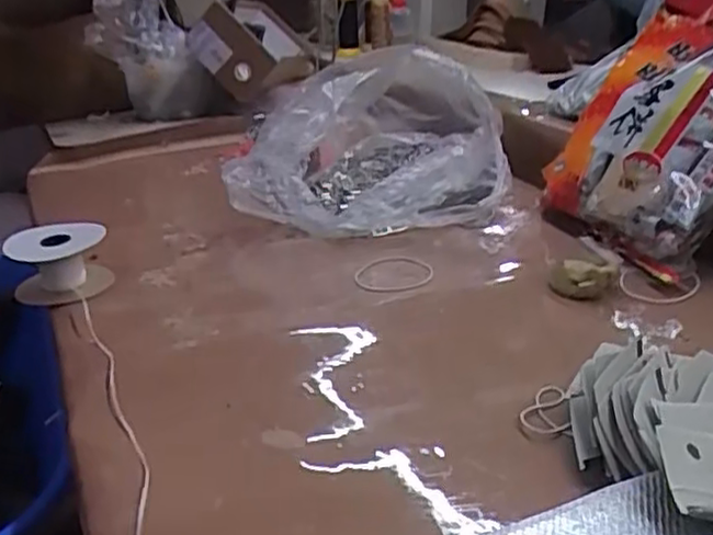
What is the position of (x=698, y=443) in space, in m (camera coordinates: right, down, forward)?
(0.183, 0.094, 0.406)

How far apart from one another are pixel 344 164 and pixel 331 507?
23.58 inches

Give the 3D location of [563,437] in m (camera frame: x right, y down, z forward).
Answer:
(0.137, 0.113, 0.503)

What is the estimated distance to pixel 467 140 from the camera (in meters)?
0.97

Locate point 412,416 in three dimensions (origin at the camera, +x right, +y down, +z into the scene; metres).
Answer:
(0.040, 0.105, 0.535)

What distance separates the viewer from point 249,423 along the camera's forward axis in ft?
1.75

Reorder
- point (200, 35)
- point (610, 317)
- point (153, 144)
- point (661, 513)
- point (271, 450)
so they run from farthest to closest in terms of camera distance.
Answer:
1. point (200, 35)
2. point (153, 144)
3. point (610, 317)
4. point (271, 450)
5. point (661, 513)

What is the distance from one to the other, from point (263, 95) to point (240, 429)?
2.878 ft

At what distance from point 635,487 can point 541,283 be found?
0.980ft

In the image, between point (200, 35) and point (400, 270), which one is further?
point (200, 35)

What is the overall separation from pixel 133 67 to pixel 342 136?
0.52 metres

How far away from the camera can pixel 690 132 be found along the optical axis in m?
0.70

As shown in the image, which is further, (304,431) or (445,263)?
(445,263)

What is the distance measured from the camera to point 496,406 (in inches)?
20.92

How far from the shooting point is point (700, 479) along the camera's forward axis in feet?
1.29

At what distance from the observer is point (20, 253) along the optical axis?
0.74 meters

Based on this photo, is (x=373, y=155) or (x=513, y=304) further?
(x=373, y=155)

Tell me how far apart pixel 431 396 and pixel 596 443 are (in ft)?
0.42

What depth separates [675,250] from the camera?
0.70 meters

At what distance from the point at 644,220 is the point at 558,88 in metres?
0.35

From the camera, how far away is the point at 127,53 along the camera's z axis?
4.261 feet

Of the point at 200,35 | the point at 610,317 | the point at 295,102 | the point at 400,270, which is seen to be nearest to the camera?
the point at 610,317

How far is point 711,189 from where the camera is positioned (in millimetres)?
672
